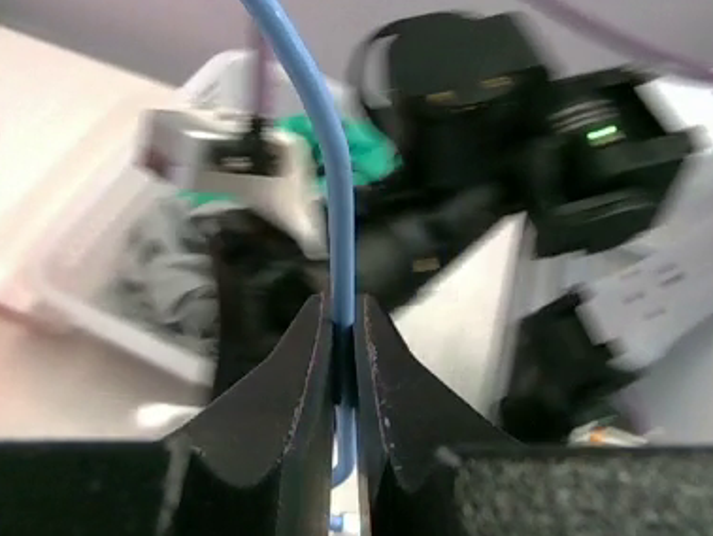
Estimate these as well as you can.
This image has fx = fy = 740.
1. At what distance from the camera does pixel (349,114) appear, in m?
The depth is 0.737 m.
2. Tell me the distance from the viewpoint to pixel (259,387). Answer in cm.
Somewhere near 9.7 cm.
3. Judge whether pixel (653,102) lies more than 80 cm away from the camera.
no
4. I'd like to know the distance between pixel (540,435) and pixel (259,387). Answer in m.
Just about 0.574 m.
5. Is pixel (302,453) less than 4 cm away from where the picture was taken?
no
